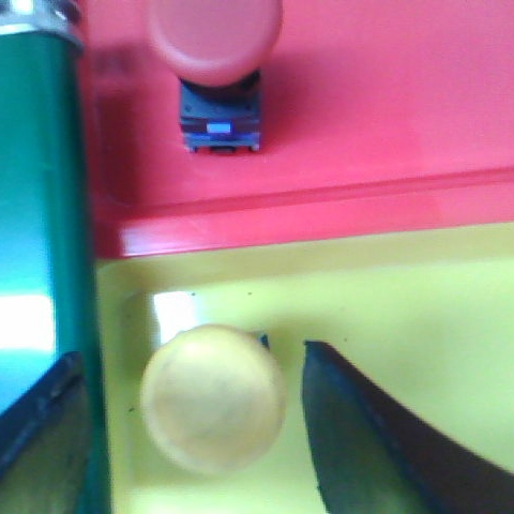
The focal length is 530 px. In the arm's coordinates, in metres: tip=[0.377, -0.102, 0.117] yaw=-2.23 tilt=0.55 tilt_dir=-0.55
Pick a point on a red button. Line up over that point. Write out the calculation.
Red button: pixel (212, 42)
Where the gripper would land: (208, 382)
Offset right in the image: about 0.004 m
Offset up in the image: about 0.091 m
Image right, in the arm's axes = (cos(yaw), sin(yaw)) = (cos(-2.23), sin(-2.23)) = (-0.612, -0.790)
Image up, in the arm's axes = (-sin(yaw), cos(yaw)) = (0.790, -0.612)
Move = offset right * image right + offset up * image up = 0.004 * (-0.612, -0.790) + 0.091 * (0.790, -0.612) = (0.069, -0.059) m
Target = tip + move = (0.377, -0.102) + (0.069, -0.059) = (0.446, -0.161) m
Length of the move = sqrt(0.069^2 + (-0.059)^2) = 0.091 m
Lined up before the move (within 0.02 m)? 0.091 >= 0.02, so no
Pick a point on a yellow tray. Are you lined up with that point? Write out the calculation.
Yellow tray: pixel (429, 310)
Where the gripper would land: (208, 382)
Offset right in the image: about 0.085 m
Offset up in the image: about 0.021 m
Image right, in the arm's axes = (cos(yaw), sin(yaw)) = (cos(-2.23), sin(-2.23)) = (-0.612, -0.790)
Image up, in the arm's axes = (-sin(yaw), cos(yaw)) = (0.790, -0.612)
Move = offset right * image right + offset up * image up = 0.085 * (-0.612, -0.790) + 0.021 * (0.790, -0.612) = (-0.035, -0.080) m
Target = tip + move = (0.377, -0.102) + (-0.035, -0.080) = (0.342, -0.182) m
Length of the move = sqrt((-0.035)^2 + (-0.080)^2) = 0.087 m
Lined up (within 0.02 m)? 0.087 >= 0.02, so no
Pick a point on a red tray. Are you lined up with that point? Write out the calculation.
Red tray: pixel (398, 106)
Where the gripper would land: (208, 382)
Offset right in the image: about 0.078 m
Offset up in the image: about 0.105 m
Image right, in the arm's axes = (cos(yaw), sin(yaw)) = (cos(-2.23), sin(-2.23)) = (-0.612, -0.790)
Image up, in the arm's axes = (-sin(yaw), cos(yaw)) = (0.790, -0.612)
Move = offset right * image right + offset up * image up = 0.078 * (-0.612, -0.790) + 0.105 * (0.790, -0.612) = (0.035, -0.126) m
Target = tip + move = (0.377, -0.102) + (0.035, -0.126) = (0.412, -0.228) m
Length of the move = sqrt(0.035^2 + (-0.126)^2) = 0.131 m
Lined up (within 0.02 m)? 0.131 >= 0.02, so no
